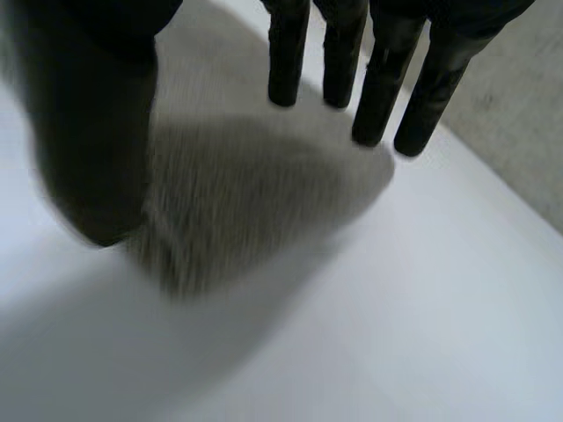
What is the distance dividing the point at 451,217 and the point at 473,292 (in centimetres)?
10.3

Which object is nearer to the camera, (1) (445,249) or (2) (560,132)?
(1) (445,249)

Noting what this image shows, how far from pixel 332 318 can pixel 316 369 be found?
3.9cm

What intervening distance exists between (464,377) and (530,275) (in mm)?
229

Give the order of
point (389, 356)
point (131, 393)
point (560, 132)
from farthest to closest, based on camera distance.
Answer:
point (560, 132), point (389, 356), point (131, 393)

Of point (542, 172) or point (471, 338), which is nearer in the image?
point (471, 338)

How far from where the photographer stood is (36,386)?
6.07 inches

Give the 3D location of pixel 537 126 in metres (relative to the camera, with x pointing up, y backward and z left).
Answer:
(0.127, -0.530, -0.399)

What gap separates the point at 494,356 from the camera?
0.984ft

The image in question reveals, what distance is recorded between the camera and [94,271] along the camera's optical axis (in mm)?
189

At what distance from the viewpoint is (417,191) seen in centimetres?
41.0

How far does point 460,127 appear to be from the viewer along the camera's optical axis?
593 millimetres

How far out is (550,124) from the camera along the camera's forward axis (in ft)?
1.71

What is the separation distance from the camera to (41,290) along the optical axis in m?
0.17

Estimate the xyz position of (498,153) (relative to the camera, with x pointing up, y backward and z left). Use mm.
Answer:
(91, -569, -364)

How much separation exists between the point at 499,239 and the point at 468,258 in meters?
0.10

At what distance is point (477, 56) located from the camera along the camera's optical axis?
21.73 inches

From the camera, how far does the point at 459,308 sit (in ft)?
1.04

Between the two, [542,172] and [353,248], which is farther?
[542,172]

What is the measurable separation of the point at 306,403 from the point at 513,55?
585mm

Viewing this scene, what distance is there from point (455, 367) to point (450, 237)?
0.16 metres

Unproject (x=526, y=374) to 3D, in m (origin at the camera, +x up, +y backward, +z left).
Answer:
(-0.149, -0.307, -0.222)

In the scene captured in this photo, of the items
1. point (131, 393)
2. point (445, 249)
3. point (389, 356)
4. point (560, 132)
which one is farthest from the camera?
point (560, 132)
